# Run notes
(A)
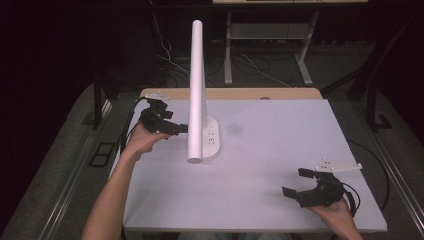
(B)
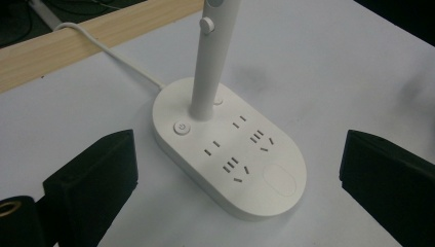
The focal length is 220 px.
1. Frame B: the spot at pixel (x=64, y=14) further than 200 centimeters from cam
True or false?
False.
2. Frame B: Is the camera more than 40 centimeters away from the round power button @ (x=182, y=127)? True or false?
False.
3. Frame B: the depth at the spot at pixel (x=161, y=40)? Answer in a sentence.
The spot at pixel (x=161, y=40) sits 32.7 centimeters from the camera.
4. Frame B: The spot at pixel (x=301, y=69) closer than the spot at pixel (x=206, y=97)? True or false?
False.
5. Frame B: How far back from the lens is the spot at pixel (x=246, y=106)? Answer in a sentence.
The spot at pixel (x=246, y=106) is at a depth of 25.1 centimeters.
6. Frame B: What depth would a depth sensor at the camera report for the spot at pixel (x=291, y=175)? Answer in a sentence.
The spot at pixel (x=291, y=175) is at a depth of 21.9 centimeters.
